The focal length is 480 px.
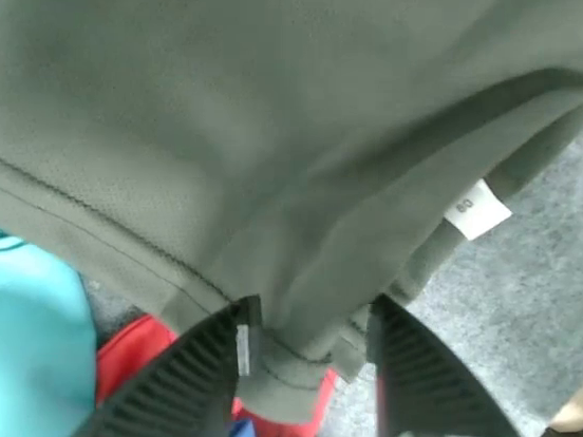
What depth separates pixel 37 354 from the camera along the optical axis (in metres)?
0.151

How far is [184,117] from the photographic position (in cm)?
15.0

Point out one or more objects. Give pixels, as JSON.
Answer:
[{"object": "label", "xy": [474, 208]}]

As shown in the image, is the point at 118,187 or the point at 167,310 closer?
the point at 118,187

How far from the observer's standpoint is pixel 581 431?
22.8 cm

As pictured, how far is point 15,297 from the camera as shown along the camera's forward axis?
157mm

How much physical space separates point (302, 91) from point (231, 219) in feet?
0.162

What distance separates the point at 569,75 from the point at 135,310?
0.166 m

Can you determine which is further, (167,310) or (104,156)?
(167,310)

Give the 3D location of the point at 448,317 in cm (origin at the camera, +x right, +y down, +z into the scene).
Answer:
(6.5, 4.1, 19.9)

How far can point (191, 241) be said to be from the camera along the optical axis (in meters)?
0.158

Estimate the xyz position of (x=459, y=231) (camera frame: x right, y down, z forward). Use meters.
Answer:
(0.058, 0.005, 0.166)

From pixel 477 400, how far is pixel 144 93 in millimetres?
117

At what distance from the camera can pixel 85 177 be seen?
0.140 m

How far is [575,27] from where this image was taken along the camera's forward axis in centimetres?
14.2

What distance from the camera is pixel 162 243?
0.496ft

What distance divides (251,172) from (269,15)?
50 millimetres

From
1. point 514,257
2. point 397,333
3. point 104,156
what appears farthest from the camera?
point 514,257
